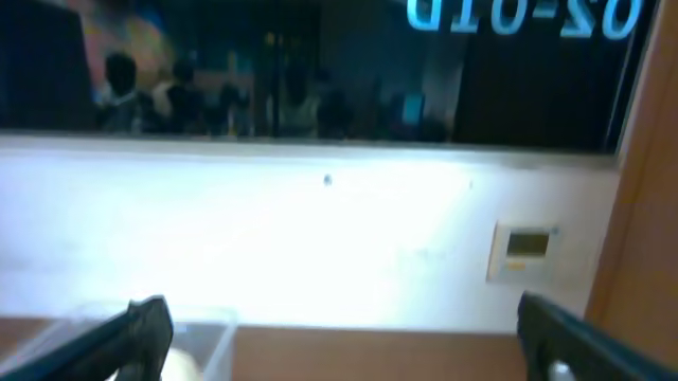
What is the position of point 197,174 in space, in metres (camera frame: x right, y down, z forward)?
(-0.266, -0.029, 0.659)

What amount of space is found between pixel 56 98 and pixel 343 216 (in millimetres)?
612

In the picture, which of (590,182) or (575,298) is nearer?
(590,182)

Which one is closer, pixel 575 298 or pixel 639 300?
pixel 639 300

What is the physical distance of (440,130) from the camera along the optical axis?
26.79 inches

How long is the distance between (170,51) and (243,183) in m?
0.29

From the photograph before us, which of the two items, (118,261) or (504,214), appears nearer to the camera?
(504,214)

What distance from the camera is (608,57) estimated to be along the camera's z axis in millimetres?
639

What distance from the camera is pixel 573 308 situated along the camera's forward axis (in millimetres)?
716

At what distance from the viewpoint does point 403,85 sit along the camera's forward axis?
659 millimetres

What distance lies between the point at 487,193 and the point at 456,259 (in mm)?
149

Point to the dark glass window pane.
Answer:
[319,64]

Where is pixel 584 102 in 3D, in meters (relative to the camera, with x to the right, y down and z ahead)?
(0.482, -0.169, 0.661)

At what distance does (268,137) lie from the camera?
2.255ft

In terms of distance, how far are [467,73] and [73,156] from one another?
771 mm

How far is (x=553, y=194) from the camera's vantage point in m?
0.65

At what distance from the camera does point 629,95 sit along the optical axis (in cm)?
65.0

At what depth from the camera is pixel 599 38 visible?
631 mm
